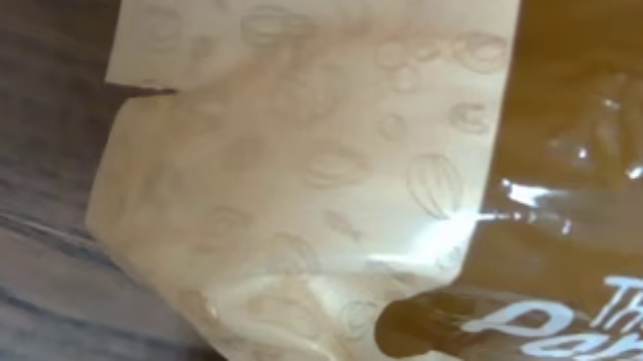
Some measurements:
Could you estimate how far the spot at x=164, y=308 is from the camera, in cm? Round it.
13 cm
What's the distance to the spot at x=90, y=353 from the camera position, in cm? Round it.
13 cm
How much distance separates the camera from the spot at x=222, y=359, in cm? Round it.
13 cm
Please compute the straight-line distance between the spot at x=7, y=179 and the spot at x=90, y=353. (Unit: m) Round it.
0.03 m
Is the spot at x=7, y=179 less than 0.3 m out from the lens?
yes
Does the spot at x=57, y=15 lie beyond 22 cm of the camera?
no
